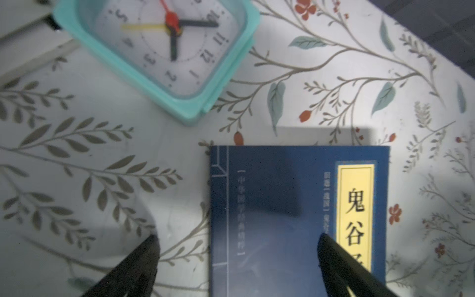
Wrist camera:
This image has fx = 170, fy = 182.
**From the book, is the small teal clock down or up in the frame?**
up

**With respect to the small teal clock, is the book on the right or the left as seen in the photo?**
right

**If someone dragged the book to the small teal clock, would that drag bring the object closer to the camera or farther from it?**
closer

